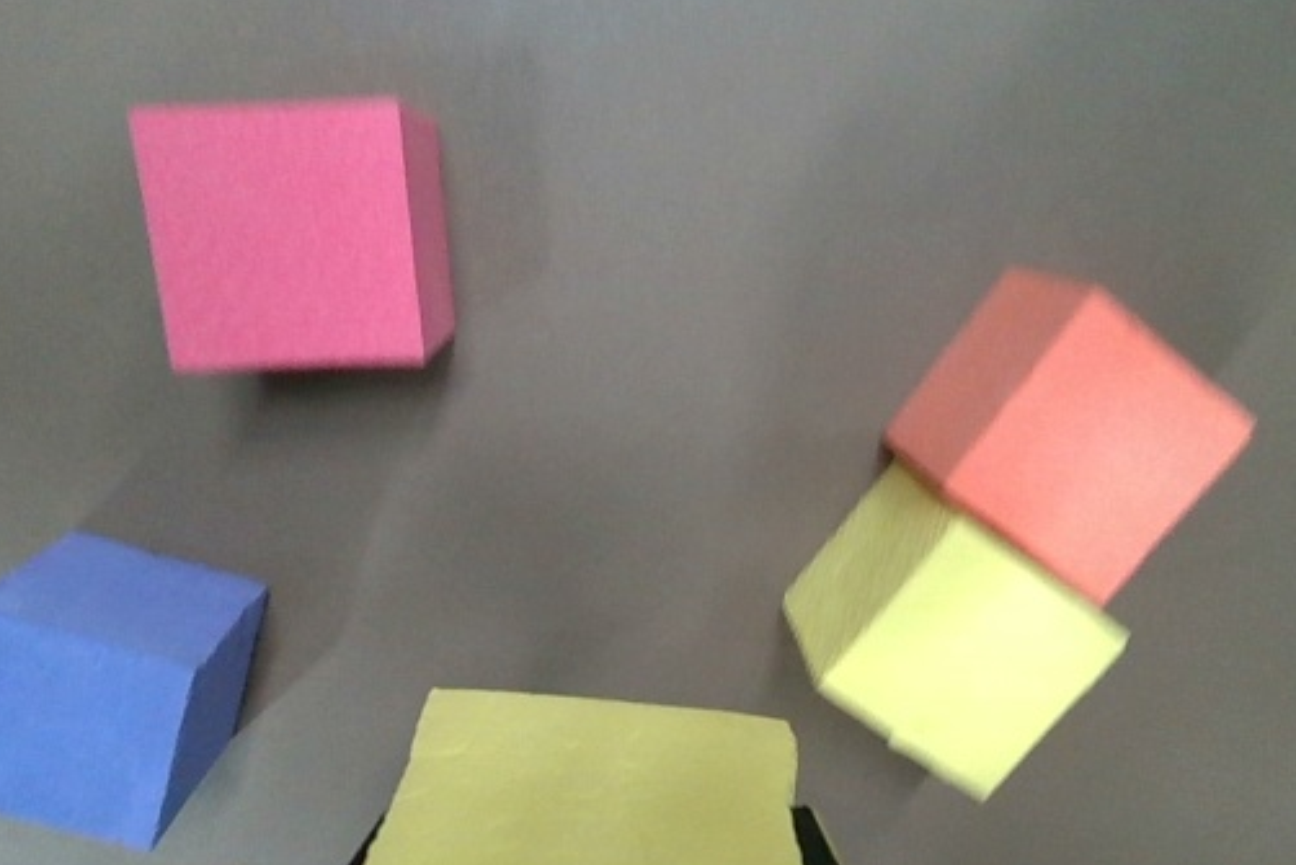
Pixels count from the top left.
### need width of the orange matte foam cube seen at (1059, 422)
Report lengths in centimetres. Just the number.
8

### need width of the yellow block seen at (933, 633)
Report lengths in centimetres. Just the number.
8

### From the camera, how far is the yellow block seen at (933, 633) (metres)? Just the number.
0.27

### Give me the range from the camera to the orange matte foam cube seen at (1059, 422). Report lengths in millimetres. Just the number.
253

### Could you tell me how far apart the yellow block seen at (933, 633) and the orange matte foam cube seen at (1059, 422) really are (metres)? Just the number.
0.06

